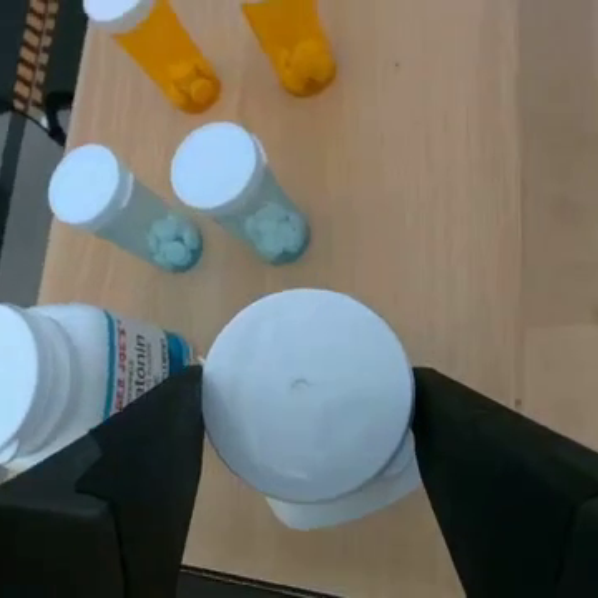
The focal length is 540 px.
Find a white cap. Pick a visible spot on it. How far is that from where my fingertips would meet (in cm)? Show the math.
Where the fingertips would meet: at (310, 398), depth ≈ 11.0 cm
White cap: at (309, 381), depth ≈ 9.6 cm
Forward = object depth - fingertip depth = 9.6 - 11.0 = -1.4 cm
Right of the fingertips ≈ -0.1 cm
Down from the fingertips ≈ -0.5 cm
Distance = sqrt(forward^2 + right^2 + down^2) = sqrt((-1.4)^2 + (-0.1)^2 + (-0.5)^2) = 1.5 cm
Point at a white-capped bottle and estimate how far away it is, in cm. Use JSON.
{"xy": [102, 201], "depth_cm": 15.9}
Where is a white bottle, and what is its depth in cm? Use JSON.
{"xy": [35, 371], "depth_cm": 12.7}
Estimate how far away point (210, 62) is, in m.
0.232
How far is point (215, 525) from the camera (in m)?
0.185
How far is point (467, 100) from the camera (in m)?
0.187
